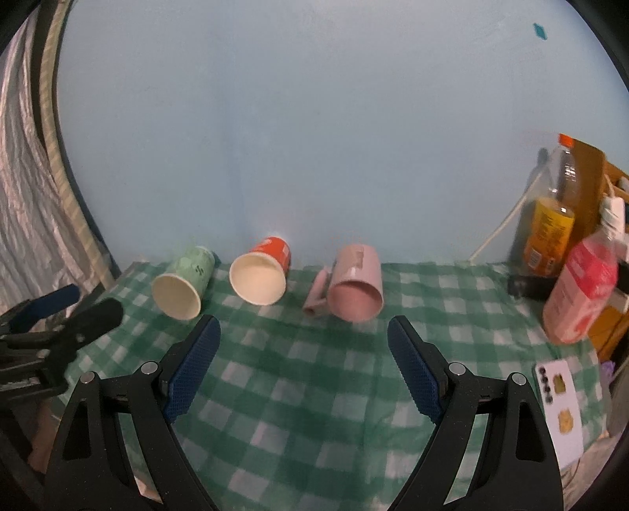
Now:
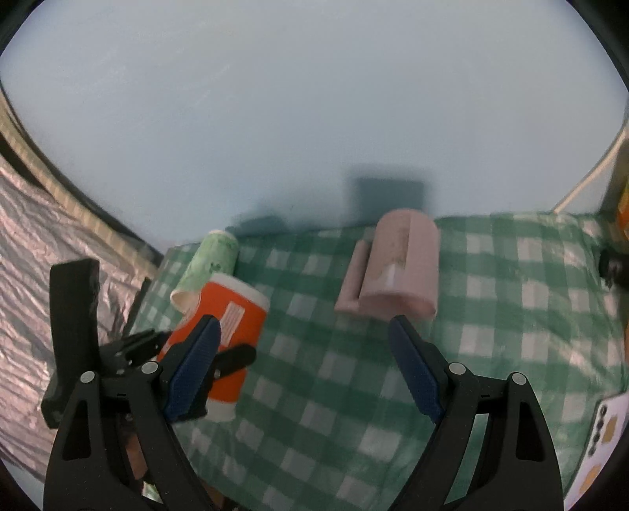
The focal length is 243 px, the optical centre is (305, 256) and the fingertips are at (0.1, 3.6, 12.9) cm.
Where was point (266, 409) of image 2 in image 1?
[235, 388]
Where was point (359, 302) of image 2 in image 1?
[327, 297]
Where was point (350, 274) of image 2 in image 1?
[315, 286]
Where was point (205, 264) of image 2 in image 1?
[192, 263]
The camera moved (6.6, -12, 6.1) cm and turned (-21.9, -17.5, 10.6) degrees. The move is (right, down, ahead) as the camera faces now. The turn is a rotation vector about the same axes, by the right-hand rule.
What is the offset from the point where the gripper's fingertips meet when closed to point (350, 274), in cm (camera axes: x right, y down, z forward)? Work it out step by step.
In image 1: (315, 286)
Lens distortion: small
Without the rotation = (315, 286) rotated by (21.9, 17.5, -10.6) degrees = (392, 180)
Parallax in y = 180 − 274 = -94 px
Pixels from centre = 180 − 256 = -76 px
Depth = (focal length × move down − pixels from centre × move ahead) ÷ parallax = (243 × (-12) − (-76) × 6.1) ÷ (-94) = (-2916 − (-463.6)) ÷ (-94) = -2452.4 ÷ (-94) = 26.1 cm
Right of the camera = (x − centre x) × depth ÷ focal length = (350 − 305) × 26.1 ÷ 243 = 4.8 cm
Down from the camera = (y − centre y) × depth ÷ focal length = (274 − 256) × 26.1 ÷ 243 = 1.9 cm
Offset = (right, down, depth) − fingertips = (4.8, 1.9, 26.1) − (0.1, 3.6, 12.9) = (4.7, -1.7, 13.2) cm
Is that point where the fingertips would close? no
